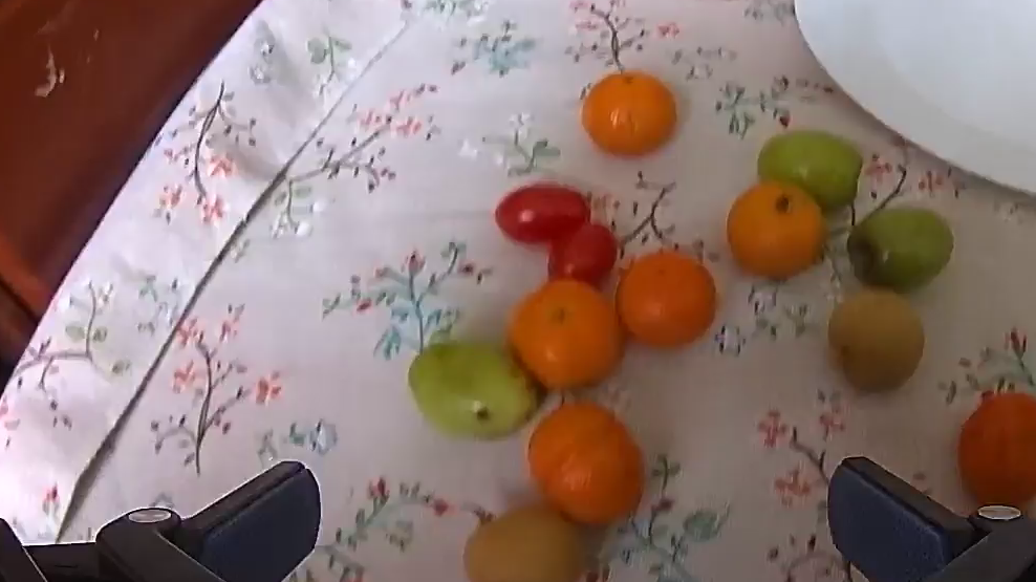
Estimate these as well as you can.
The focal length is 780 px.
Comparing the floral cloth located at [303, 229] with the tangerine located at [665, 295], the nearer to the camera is the tangerine.
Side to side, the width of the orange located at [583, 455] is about 3 cm.
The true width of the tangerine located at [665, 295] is 3 cm.
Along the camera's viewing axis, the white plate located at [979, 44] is 31 cm out.
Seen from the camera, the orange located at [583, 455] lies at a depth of 19 cm.
